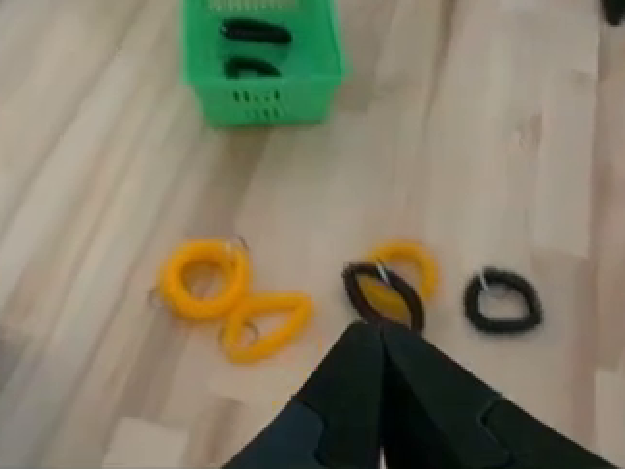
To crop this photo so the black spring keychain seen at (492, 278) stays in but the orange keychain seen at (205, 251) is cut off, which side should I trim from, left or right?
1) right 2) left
2
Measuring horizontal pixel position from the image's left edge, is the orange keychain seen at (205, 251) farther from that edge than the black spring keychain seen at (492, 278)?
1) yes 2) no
2
